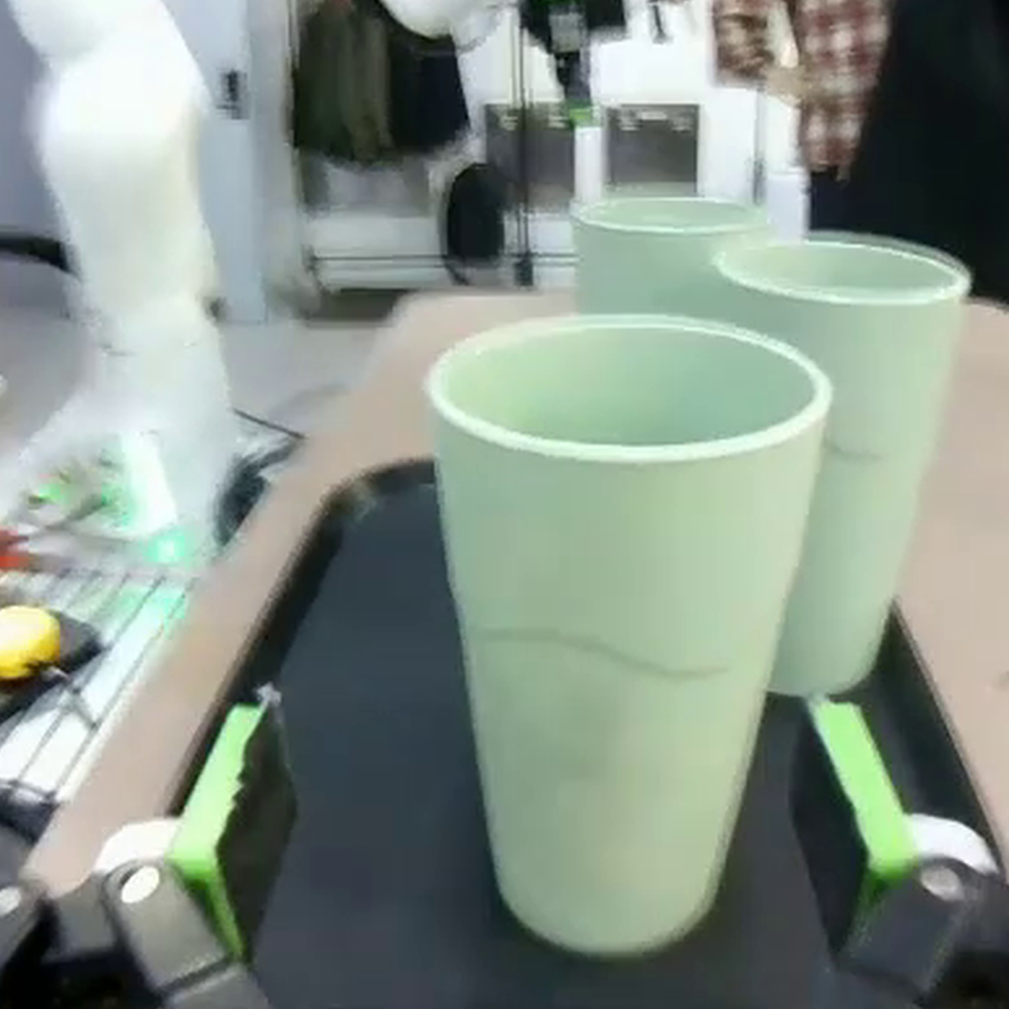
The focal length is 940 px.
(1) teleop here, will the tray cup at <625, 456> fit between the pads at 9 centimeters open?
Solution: yes
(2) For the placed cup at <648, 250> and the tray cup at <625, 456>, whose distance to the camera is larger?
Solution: the placed cup
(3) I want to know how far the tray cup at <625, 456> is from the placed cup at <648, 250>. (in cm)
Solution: about 22.5 centimeters
